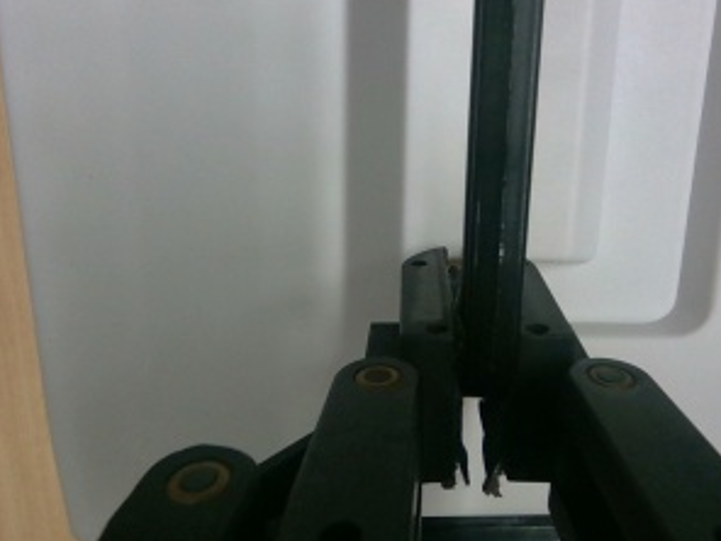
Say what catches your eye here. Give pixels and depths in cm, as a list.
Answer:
- thin black handle [495, 169]: 7.7 cm
- white lid [203, 230]: 16.0 cm

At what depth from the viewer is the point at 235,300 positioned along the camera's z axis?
0.17m

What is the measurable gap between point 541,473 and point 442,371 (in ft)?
0.08

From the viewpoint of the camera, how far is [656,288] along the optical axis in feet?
0.52

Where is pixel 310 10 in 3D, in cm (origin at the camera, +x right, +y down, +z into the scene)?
(-1.2, -6.6, 13.7)

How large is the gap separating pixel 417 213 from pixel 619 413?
97mm

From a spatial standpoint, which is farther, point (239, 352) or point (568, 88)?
point (239, 352)

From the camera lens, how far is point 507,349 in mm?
80

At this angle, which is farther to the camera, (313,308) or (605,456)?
(313,308)

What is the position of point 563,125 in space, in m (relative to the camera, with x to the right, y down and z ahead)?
(0.058, -0.041, 0.146)

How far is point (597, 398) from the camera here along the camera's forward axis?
6.8 cm

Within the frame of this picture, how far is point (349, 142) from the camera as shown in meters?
0.15

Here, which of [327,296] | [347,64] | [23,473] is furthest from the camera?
[23,473]

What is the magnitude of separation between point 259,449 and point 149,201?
3.33 inches

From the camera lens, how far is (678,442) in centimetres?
5.9

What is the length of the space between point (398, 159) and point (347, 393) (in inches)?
3.61

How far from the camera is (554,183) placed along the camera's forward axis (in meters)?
0.15

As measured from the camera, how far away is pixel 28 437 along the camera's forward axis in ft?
0.93
